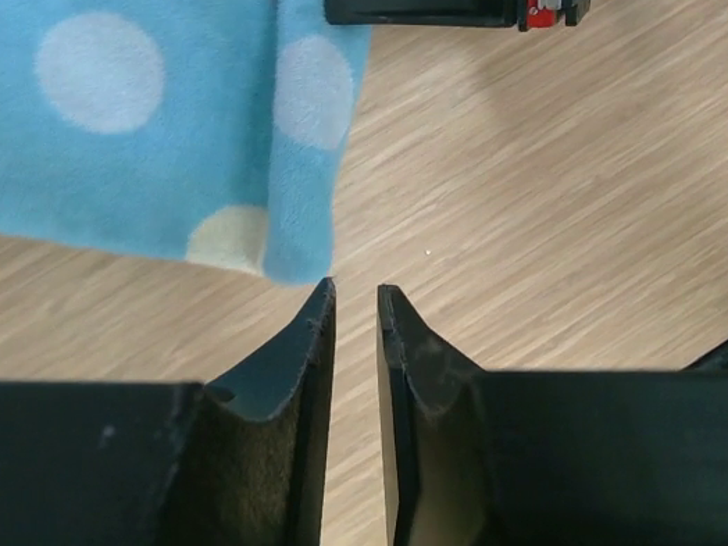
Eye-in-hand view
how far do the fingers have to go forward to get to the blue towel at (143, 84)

9.7 centimetres from the fingertips.

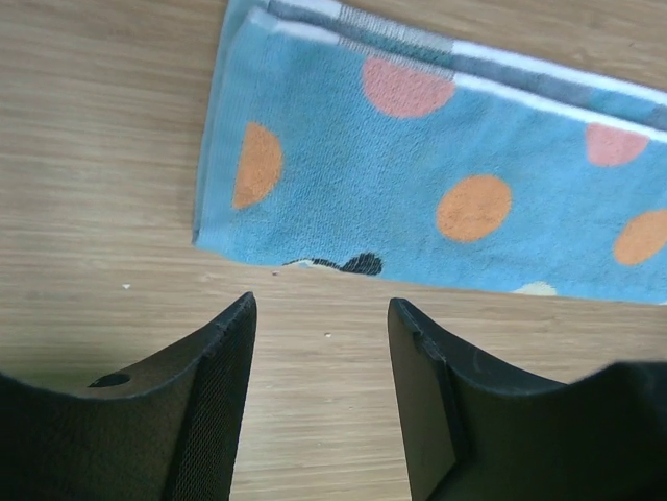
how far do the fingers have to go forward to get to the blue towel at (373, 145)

9.1 centimetres from the fingertips.

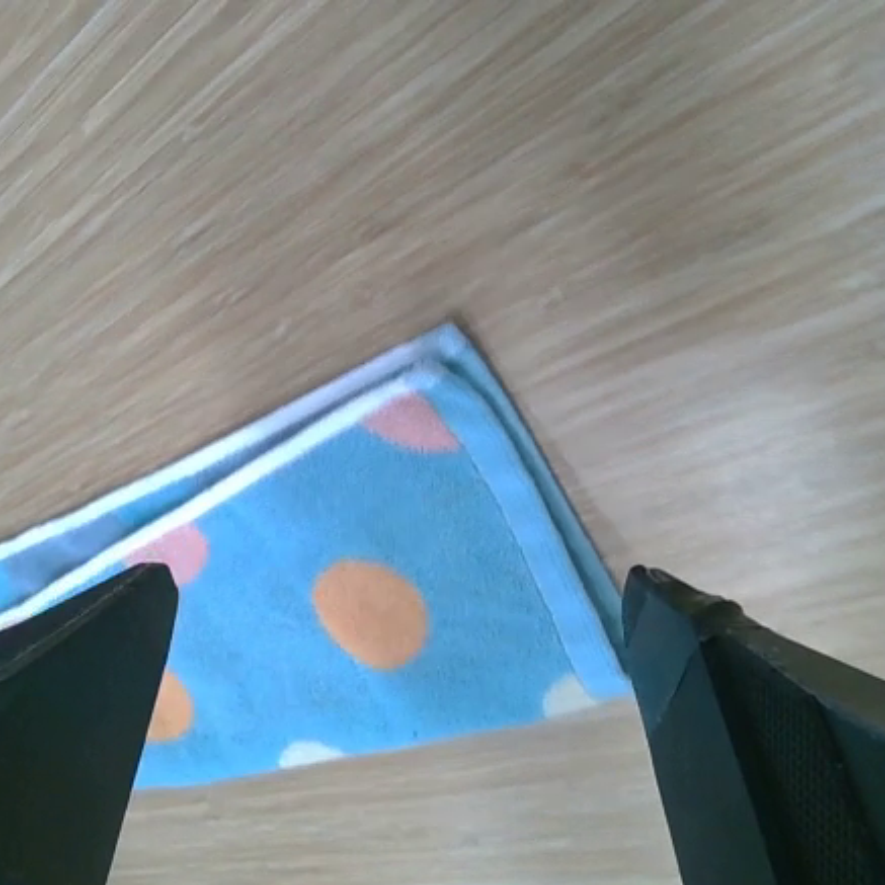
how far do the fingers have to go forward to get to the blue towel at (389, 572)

6.7 centimetres from the fingertips.

